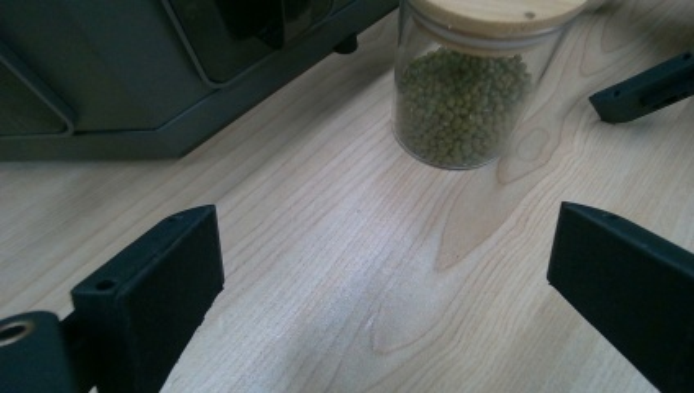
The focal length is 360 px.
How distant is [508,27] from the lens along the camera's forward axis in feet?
0.357

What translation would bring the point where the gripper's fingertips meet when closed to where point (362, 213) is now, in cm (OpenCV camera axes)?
(-0.3, 0.0, 5.0)

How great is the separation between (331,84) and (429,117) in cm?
8.0

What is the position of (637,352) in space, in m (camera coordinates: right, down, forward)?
(0.056, 0.030, 0.068)

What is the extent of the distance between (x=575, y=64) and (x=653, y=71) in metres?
0.054

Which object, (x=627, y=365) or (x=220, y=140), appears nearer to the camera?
(x=627, y=365)

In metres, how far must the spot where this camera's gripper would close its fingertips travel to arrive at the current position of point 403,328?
0.050

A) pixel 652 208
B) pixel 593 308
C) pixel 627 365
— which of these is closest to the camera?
pixel 593 308

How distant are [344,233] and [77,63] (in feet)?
0.383

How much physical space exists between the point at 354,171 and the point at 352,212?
0.023m

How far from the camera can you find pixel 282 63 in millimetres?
184

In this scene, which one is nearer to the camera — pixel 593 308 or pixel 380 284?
pixel 593 308

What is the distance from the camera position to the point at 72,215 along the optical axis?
6.56 inches

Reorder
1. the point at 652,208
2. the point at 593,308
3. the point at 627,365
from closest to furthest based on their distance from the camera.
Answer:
the point at 593,308
the point at 627,365
the point at 652,208

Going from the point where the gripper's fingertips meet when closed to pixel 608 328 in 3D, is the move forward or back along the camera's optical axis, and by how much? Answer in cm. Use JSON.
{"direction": "back", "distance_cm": 4.0}

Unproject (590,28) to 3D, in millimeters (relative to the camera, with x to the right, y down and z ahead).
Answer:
(162, -113, 235)

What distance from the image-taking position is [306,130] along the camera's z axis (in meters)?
0.191

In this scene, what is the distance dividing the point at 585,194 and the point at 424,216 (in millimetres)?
77

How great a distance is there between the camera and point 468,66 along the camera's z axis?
12.5cm

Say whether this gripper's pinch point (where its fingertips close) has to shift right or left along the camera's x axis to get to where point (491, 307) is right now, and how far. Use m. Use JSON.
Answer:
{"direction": "right", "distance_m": 0.047}

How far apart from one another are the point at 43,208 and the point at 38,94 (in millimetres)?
70

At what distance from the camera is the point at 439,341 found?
0.134m

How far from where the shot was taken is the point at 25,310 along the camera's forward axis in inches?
5.63

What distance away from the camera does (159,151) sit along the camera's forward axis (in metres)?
0.166

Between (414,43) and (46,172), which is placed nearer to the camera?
(414,43)

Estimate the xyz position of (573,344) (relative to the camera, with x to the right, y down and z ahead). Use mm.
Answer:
(84, 55, 131)

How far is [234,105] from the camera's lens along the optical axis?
17.9 cm
